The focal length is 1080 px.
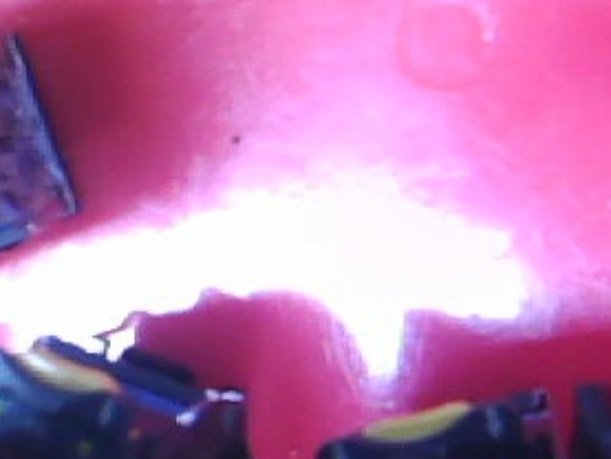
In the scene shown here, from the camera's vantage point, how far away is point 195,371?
18.0cm

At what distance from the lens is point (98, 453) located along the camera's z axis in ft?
0.466

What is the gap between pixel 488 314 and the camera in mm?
167

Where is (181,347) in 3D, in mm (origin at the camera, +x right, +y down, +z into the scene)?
(-20, 19, 181)

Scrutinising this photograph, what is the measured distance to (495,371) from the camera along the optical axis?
0.167m

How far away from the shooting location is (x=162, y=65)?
18.1 centimetres

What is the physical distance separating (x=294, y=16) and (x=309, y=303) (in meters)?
0.046

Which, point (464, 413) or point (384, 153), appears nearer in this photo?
point (464, 413)

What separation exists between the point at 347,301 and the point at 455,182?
2.6 cm

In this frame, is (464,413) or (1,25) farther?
(1,25)

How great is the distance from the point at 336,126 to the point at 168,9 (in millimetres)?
34

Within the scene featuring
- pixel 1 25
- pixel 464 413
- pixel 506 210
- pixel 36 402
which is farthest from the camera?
pixel 1 25

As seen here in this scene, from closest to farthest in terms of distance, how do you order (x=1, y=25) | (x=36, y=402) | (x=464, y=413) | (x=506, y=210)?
(x=464, y=413) → (x=36, y=402) → (x=506, y=210) → (x=1, y=25)

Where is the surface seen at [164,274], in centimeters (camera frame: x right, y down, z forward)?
(-2.3, 0.7, 18.1)

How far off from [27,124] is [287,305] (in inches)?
2.00

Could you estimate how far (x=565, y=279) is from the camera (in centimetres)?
16.4

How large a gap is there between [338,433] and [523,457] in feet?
0.209

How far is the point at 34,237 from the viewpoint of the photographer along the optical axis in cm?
18.7

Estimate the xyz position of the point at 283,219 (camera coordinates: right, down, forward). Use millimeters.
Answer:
(-3, -2, 176)

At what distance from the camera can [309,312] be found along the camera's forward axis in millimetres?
175

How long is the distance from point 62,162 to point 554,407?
0.292ft

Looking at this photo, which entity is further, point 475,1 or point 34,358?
point 475,1

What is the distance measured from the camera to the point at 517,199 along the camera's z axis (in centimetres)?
16.6
